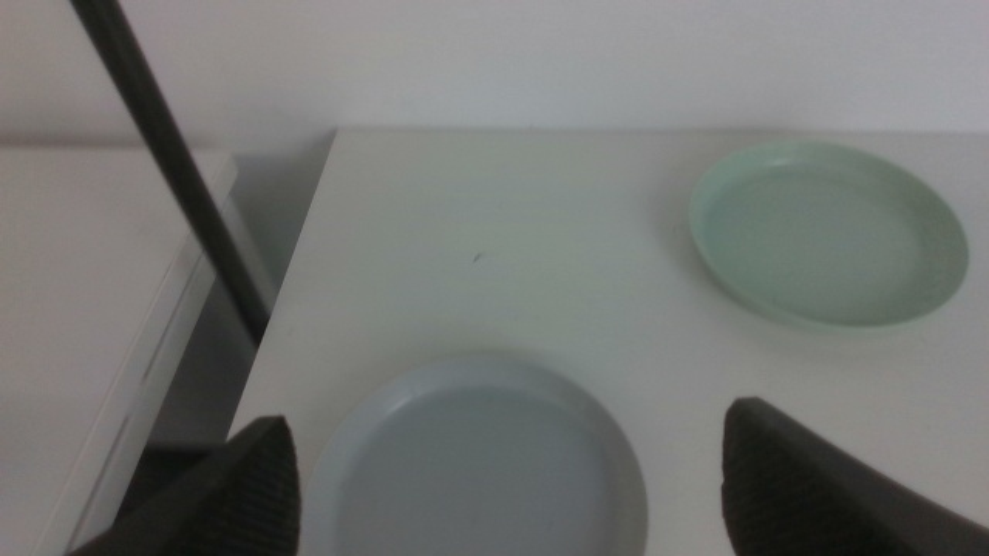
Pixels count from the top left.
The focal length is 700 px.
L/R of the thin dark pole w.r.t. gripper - Left.
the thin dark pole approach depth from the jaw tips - 12.1 inches.
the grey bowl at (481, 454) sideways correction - Left by 0.4 inches.
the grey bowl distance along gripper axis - 10.1 inches.
